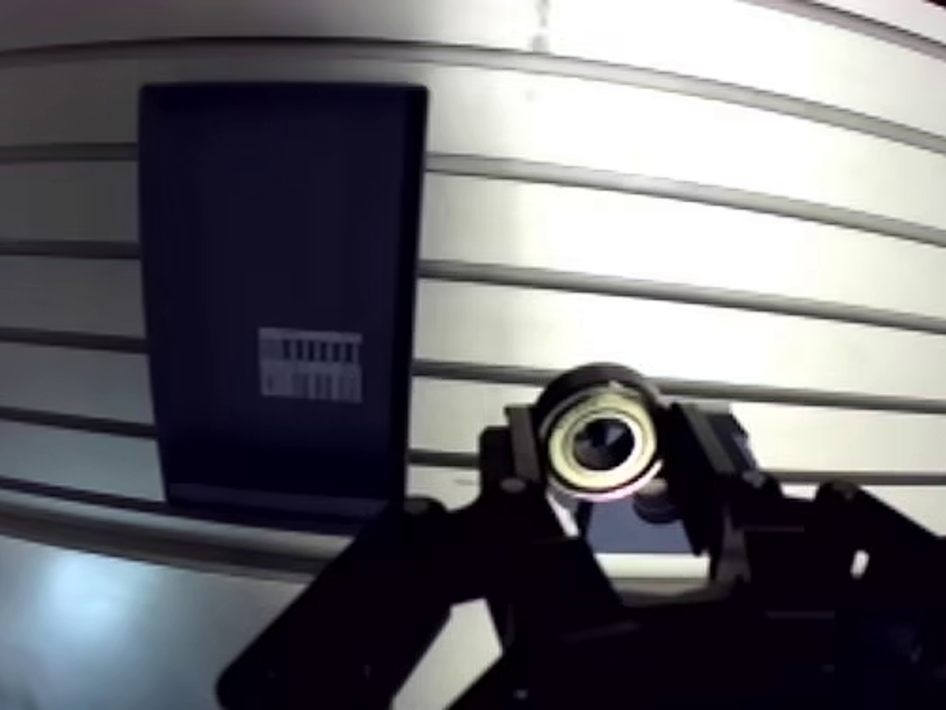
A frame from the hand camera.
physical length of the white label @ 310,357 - 49 mm.
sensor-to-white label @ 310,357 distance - 343 mm.
